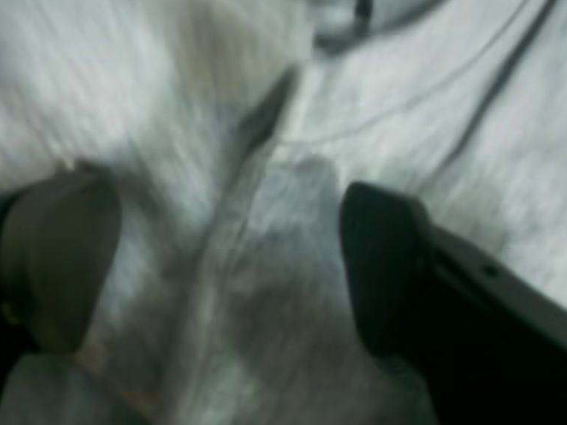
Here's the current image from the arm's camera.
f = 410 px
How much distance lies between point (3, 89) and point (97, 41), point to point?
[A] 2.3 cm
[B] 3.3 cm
[B]
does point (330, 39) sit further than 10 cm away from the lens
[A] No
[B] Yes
[B]
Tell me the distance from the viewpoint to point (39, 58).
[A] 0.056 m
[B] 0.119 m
[B]
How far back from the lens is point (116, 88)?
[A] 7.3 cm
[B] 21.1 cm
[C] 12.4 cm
[C]
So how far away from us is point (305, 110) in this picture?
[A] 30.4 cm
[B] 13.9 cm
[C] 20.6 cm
[B]
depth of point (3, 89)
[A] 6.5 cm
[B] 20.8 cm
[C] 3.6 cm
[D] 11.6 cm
[D]
